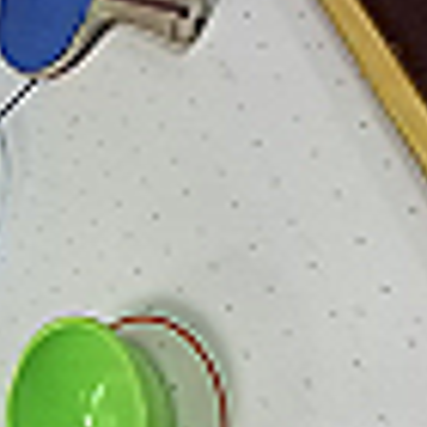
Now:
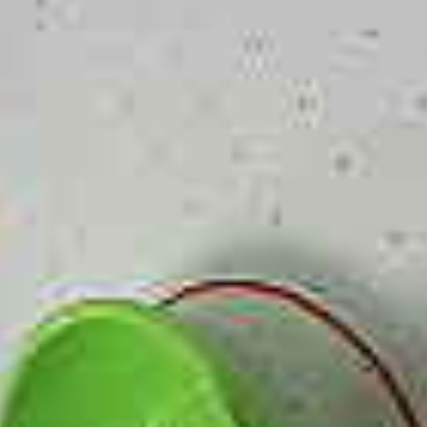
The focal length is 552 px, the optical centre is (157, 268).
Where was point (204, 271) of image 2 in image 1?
[140, 309]
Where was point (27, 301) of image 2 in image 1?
[35, 308]
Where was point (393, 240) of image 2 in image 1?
[226, 310]
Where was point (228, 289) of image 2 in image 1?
[151, 323]
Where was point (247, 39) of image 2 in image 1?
[179, 187]
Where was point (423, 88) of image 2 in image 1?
[250, 241]
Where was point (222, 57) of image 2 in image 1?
[168, 194]
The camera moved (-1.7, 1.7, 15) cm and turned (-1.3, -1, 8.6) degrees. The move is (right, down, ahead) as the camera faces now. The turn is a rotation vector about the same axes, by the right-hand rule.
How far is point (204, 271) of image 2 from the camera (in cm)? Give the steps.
Match in image 1: (140, 309)
Lens distortion: small
With the camera's turn undone = (140, 309) rotated by (1.3, 1, -8.6) degrees = (155, 298)
Disparity in x = 155 - 204 = -49 px
Pixels from centre = 155 - 157 = -2 px
Depth = (focal length * move right - pixels from centre * move ahead) / disparity = (552 * (-1.7) - (-2) * 15) / (-49) = (-938.4 - (-30)) / (-49) = -908.4 / (-49) = 18.5 cm
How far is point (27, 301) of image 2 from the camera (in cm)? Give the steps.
Match in image 1: (35, 308)
Lens distortion: small
With the camera's turn undone = (35, 308) rotated by (1.3, 1, -8.6) degrees = (52, 312)
Disparity in x = 52 - 27 = 25 px
Pixels from centre = 52 - 157 = -105 px
Depth = (focal length * move right - pixels from centre * move ahead) / disparity = (552 * (-1.7) - (-105) * 15) / 25 = (-938.4 - (-1575)) / 25 = 636.6 / 25 = 25.5 cm
